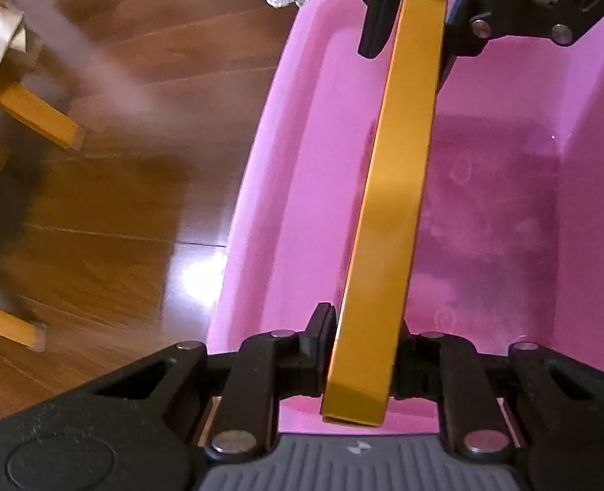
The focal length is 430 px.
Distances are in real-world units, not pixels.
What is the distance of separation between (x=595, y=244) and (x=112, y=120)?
80.5 cm

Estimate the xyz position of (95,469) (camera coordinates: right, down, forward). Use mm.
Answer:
(-32, 33, 52)

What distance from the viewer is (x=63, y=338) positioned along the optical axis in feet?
2.139

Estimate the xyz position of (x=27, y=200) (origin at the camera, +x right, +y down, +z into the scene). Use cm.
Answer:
(-61.1, -8.4, 79.9)

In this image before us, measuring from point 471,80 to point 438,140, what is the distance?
5.4 centimetres

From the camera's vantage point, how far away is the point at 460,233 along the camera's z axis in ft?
0.899

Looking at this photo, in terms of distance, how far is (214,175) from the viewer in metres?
0.616

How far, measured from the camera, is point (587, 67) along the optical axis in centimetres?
18.8

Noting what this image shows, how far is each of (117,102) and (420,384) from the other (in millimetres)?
832

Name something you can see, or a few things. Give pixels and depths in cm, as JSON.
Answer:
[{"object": "open pink plastic tub", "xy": [275, 186], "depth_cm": 19.1}, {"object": "long orange metal bar", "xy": [395, 186], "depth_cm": 11.2}]

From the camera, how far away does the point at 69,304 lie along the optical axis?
664mm

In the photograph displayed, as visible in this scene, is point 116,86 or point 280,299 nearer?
point 280,299

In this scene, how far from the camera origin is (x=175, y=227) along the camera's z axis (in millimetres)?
617

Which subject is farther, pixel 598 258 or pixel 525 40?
pixel 525 40

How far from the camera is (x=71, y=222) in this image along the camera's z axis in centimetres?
71.4

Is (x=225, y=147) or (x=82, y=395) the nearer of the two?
(x=82, y=395)

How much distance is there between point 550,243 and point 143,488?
0.273m

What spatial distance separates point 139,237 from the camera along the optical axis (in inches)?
25.14
